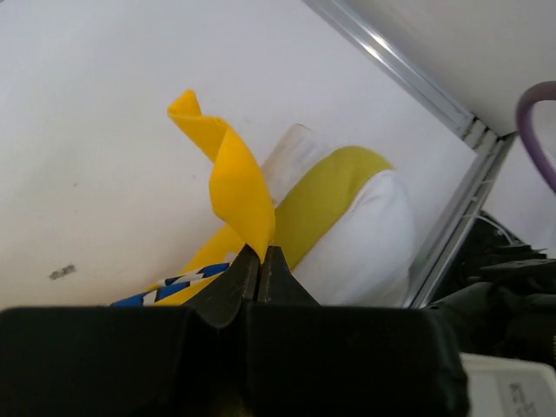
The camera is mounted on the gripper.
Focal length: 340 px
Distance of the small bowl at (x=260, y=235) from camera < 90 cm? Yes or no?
This photo doesn't show any small bowl.
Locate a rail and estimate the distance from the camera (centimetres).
(x=417, y=87), 60.9 cm
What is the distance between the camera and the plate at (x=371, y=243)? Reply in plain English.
I can't see the plate here.
